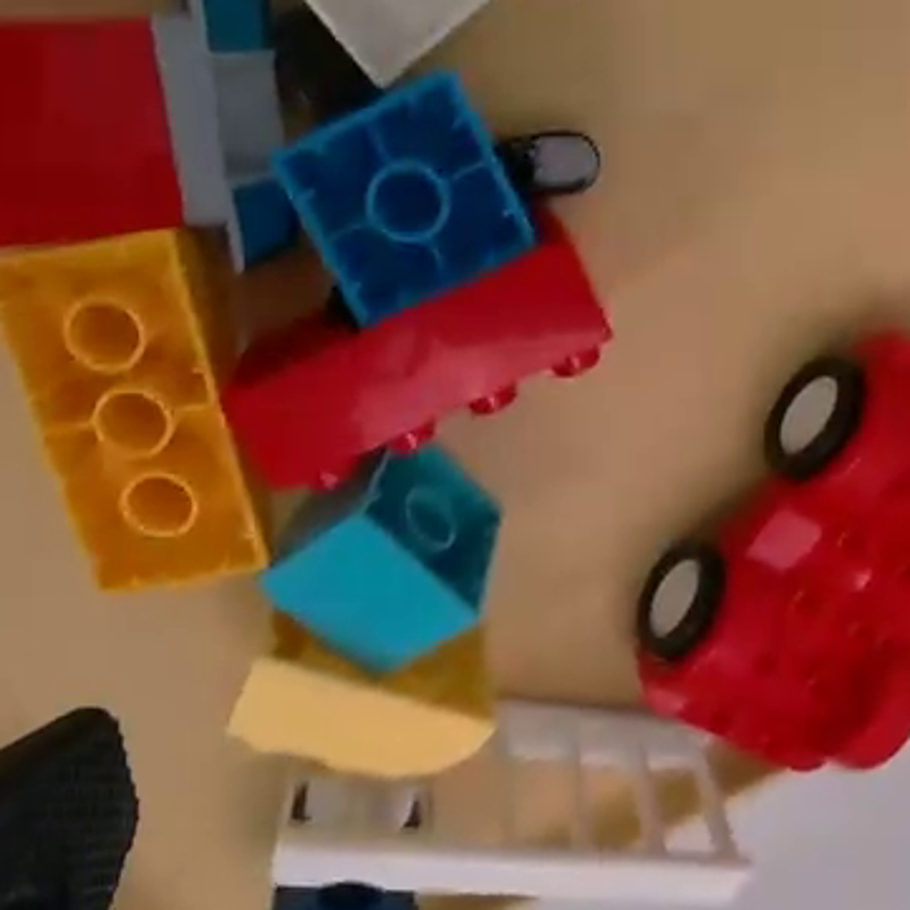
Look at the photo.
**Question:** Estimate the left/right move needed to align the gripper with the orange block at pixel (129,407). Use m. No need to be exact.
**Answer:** Left: 0.09 m

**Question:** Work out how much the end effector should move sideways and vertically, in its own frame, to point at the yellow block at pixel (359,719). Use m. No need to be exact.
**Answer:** Left: 0.05 m and down: 0.07 m

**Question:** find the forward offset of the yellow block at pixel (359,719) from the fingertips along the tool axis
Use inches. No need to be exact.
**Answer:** 3 in

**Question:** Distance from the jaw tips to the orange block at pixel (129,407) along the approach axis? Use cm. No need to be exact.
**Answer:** 9 cm

